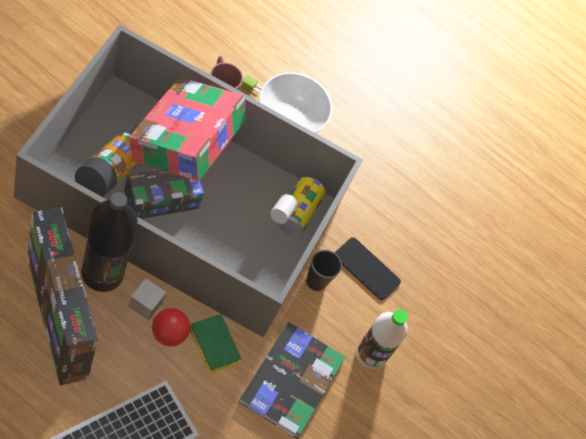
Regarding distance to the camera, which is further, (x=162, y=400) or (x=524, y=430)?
(x=524, y=430)

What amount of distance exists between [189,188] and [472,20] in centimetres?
95.8

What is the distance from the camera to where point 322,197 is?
2.63m

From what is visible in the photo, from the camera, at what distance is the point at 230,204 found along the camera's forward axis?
2.62 meters

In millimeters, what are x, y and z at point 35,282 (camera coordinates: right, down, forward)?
(-516, 125, 2393)

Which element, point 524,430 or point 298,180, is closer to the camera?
point 524,430

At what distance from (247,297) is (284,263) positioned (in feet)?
0.71

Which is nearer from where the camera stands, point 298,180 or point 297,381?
point 297,381

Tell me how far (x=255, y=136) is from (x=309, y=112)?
19.7 centimetres

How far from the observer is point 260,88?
9.085 ft

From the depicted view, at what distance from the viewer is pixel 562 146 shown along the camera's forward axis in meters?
2.92

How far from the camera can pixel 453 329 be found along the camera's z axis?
2598 mm

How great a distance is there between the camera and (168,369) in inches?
94.52

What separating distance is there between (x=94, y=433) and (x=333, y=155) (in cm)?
77.1

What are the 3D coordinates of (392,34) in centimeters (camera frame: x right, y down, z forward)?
(24.6, -45.9, 296.1)

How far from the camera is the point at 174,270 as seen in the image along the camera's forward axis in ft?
7.98

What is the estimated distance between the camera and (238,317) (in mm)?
2464

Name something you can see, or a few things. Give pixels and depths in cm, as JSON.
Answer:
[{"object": "plug", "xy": [250, 84], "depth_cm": 275.1}, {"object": "sponge", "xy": [215, 344], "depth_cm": 242.2}]
